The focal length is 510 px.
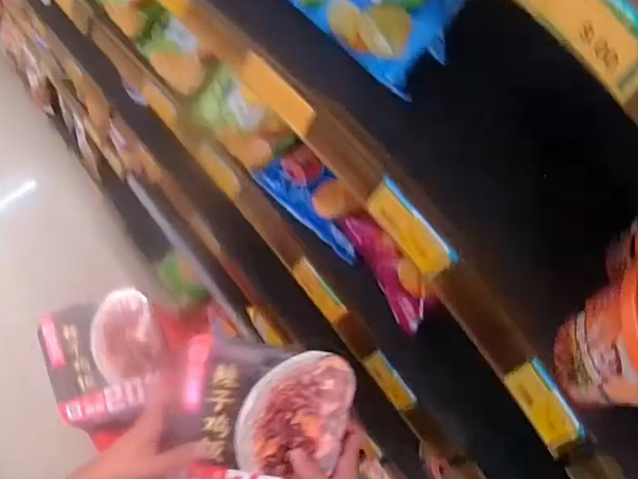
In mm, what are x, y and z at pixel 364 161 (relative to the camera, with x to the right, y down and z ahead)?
(43, -69, 452)

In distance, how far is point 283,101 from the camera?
46.2 centimetres

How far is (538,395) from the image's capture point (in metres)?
0.397

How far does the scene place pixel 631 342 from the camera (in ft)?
0.960

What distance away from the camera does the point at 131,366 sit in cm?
64.2

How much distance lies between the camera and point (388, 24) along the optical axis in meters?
0.420

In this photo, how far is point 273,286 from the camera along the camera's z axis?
869 mm

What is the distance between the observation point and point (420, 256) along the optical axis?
0.432 meters

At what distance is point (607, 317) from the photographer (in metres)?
0.327

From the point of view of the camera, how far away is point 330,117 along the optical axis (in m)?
0.450
